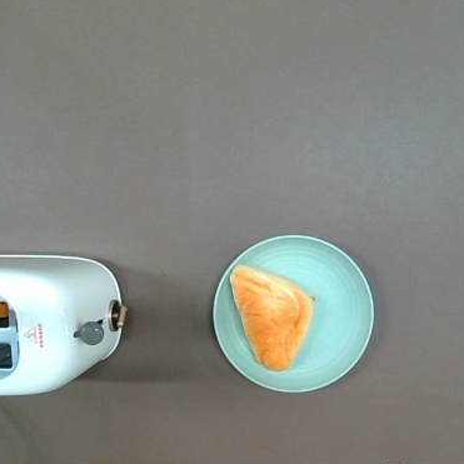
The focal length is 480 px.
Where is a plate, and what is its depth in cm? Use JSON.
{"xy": [350, 315], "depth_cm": 60.8}
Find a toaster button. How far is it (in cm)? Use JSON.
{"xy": [90, 333], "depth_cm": 49.0}
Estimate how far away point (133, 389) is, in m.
0.641
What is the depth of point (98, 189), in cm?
60.4
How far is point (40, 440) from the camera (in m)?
0.657
